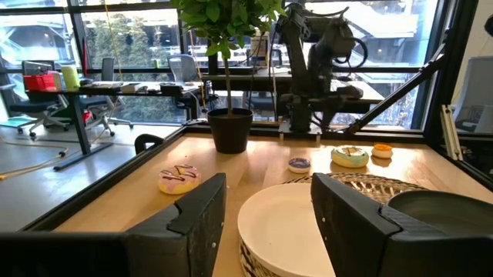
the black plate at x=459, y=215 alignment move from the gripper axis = Right 29 cm, down 16 cm.
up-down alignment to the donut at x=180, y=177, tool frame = Down 15 cm.
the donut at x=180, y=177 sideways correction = Left 13 cm.
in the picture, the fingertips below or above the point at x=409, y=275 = Above.
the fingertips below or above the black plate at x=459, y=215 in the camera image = Above.
